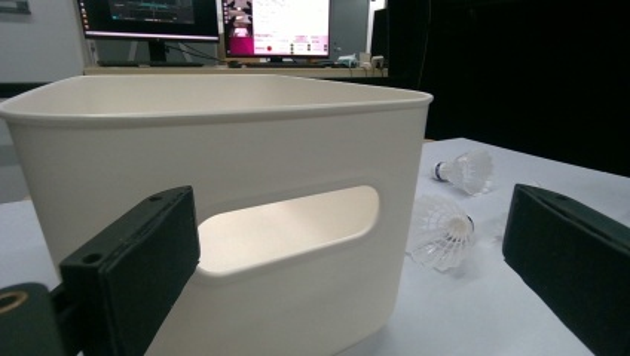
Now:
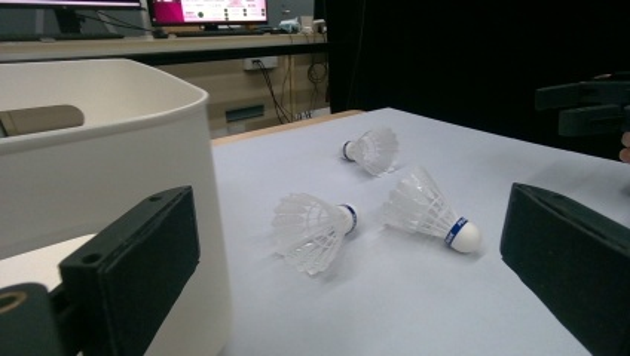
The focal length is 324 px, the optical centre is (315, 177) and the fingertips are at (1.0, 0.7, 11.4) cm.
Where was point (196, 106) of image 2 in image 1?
[420, 101]
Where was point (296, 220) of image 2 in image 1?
[418, 222]
